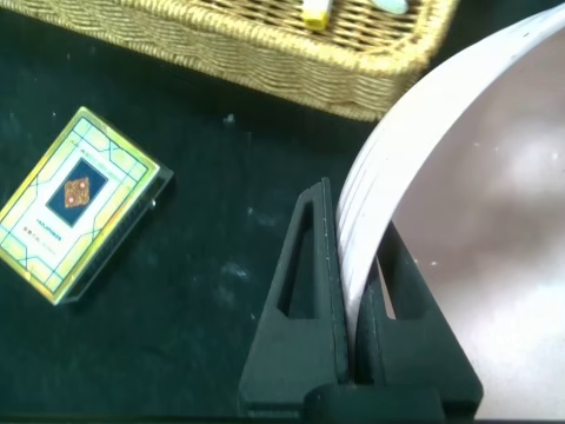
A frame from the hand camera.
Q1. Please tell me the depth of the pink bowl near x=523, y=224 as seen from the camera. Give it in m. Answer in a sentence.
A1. From the lens, the pink bowl near x=523, y=224 is about 0.160 meters away.

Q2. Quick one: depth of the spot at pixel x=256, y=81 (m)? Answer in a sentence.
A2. Measured from the camera, the spot at pixel x=256, y=81 is 0.220 meters away.

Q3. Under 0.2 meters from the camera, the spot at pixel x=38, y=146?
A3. No.

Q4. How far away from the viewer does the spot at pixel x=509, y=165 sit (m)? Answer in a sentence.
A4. The spot at pixel x=509, y=165 sits 0.153 meters from the camera.

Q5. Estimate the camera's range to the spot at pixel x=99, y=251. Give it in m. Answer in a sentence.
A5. The spot at pixel x=99, y=251 sits 0.222 meters from the camera.

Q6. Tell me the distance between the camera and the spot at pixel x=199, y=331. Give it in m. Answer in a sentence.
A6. The camera is separated from the spot at pixel x=199, y=331 by 0.222 meters.

